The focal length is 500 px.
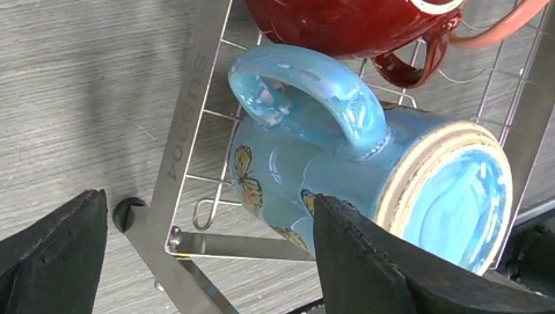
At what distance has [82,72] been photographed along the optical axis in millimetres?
272

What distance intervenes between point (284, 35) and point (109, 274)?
0.187 meters

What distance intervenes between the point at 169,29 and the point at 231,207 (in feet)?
0.432

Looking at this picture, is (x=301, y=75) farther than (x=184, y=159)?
No

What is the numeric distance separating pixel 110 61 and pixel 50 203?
91mm

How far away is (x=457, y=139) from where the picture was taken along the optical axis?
8.07 inches

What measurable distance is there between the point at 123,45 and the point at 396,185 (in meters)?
0.175

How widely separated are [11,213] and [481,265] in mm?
245

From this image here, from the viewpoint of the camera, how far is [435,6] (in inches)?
8.82

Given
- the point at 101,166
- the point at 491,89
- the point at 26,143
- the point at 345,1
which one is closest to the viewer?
the point at 345,1

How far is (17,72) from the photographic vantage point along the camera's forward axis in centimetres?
25.3

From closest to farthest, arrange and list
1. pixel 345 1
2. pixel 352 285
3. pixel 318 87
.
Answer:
pixel 352 285 → pixel 318 87 → pixel 345 1

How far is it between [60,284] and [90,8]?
205 mm

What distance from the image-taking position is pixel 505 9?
45.0cm

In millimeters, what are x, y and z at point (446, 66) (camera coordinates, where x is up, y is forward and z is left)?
(75, 432, -139)

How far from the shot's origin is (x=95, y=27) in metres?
0.269

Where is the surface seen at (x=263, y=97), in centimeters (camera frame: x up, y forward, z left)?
(2.9, 24.5, 0.7)

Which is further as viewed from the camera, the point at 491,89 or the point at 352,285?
the point at 491,89

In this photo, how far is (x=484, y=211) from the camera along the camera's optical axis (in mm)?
226

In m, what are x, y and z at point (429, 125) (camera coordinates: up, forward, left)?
(0.013, 0.207, -0.059)

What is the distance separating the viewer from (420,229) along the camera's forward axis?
0.673 ft

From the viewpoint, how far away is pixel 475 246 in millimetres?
228
